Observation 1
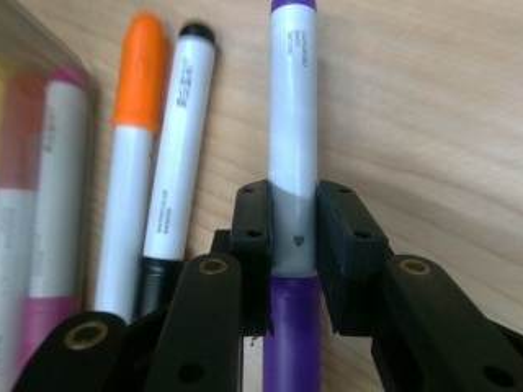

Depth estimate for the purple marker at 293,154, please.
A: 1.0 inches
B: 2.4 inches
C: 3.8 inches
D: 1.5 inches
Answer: C
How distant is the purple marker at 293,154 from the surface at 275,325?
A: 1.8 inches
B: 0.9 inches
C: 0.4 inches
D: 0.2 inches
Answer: A
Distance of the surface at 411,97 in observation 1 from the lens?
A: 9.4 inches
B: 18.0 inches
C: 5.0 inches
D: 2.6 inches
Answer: C
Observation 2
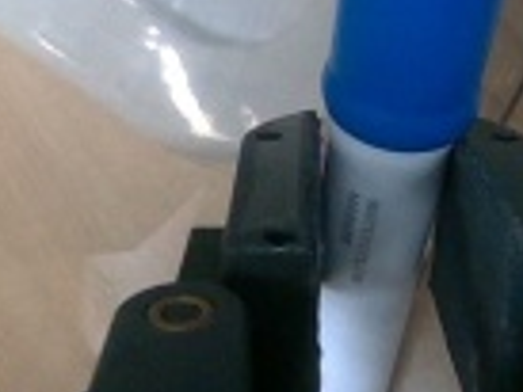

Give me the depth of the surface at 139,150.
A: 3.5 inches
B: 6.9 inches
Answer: B
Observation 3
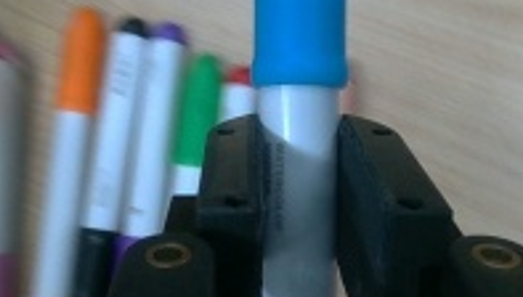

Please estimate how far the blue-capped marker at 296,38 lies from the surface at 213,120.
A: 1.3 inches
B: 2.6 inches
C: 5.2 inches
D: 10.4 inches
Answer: C
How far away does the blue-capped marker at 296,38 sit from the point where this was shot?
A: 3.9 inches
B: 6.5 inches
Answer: A
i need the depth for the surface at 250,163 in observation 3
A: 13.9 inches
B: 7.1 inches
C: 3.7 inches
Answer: C
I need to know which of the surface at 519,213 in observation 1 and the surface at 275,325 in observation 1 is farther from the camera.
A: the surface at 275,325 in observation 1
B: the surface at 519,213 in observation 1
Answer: B
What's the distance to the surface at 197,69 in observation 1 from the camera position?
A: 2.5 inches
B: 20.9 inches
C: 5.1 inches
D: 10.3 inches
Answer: C
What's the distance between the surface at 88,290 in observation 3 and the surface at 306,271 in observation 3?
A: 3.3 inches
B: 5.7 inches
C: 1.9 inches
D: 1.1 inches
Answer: B
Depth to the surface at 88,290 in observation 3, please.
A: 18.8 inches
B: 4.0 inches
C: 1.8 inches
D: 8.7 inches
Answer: D
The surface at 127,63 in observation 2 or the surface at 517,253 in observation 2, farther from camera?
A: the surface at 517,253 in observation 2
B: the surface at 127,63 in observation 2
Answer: B
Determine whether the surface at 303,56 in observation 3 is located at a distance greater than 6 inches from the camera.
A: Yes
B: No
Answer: B
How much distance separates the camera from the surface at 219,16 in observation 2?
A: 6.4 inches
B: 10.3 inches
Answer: A
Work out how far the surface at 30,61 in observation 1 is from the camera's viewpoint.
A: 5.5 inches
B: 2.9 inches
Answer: A
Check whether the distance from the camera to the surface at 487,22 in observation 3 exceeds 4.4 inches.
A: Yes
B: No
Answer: A
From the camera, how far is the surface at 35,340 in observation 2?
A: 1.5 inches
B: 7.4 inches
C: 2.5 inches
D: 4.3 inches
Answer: B
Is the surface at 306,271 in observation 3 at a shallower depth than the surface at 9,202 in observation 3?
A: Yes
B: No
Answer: A
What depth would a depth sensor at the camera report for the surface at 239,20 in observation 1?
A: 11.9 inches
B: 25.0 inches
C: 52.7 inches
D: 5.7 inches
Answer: D
